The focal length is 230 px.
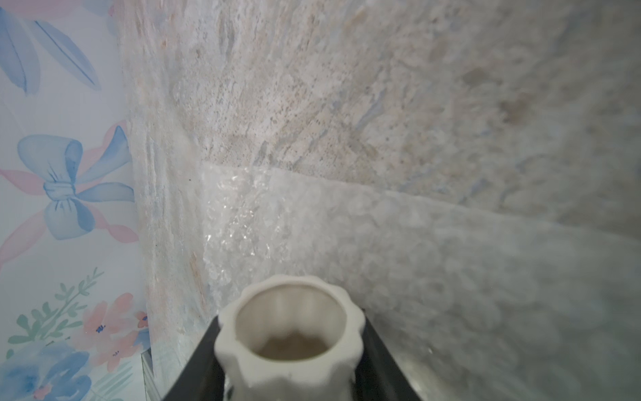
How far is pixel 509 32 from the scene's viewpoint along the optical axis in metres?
0.065

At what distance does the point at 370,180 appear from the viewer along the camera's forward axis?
0.095m

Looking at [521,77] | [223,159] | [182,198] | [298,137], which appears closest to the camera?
[521,77]

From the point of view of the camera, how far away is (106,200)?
351 mm

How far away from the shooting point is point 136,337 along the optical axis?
43.2 cm

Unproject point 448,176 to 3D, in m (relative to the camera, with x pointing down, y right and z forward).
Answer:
(-0.007, 0.042, 0.078)

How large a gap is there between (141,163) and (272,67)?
0.257 metres

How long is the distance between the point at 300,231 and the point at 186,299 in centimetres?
20.1

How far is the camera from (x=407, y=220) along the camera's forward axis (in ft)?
0.290

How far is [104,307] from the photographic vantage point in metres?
0.377

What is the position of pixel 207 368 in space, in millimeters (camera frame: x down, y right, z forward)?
(42, -31, 60)

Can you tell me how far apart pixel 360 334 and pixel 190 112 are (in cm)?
19.1

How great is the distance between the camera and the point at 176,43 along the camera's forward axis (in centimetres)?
17.8

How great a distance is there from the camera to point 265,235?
0.465 feet

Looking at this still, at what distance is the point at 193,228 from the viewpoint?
0.678 feet

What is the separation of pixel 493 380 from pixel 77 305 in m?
0.537

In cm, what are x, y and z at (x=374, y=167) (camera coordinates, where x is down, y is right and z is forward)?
(-1.2, 2.1, 9.3)

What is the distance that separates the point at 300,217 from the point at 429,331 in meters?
0.072

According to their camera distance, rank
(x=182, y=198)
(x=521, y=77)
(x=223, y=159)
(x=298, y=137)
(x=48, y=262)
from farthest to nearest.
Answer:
1. (x=48, y=262)
2. (x=182, y=198)
3. (x=223, y=159)
4. (x=298, y=137)
5. (x=521, y=77)

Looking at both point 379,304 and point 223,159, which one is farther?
point 223,159

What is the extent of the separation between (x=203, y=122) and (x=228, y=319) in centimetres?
14.2
